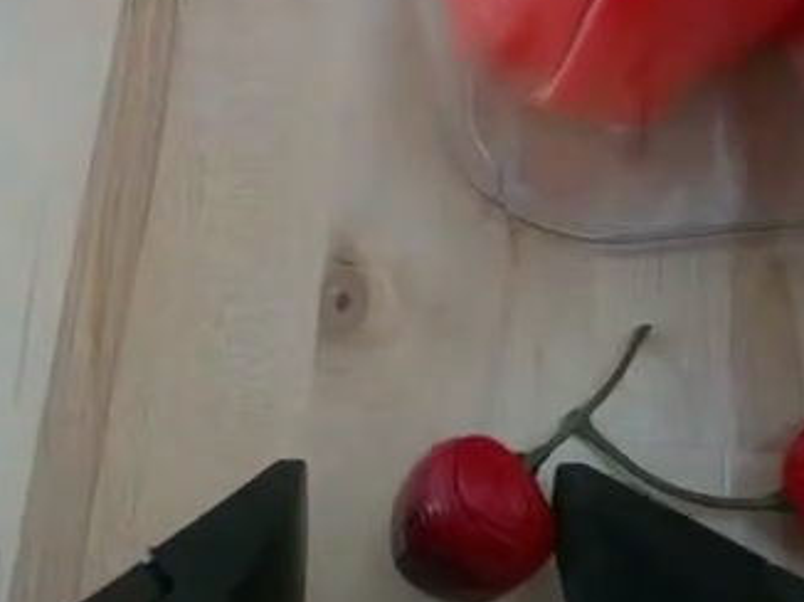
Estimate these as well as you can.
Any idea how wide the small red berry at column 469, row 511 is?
2.2 centimetres

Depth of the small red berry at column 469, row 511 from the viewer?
10.1 centimetres

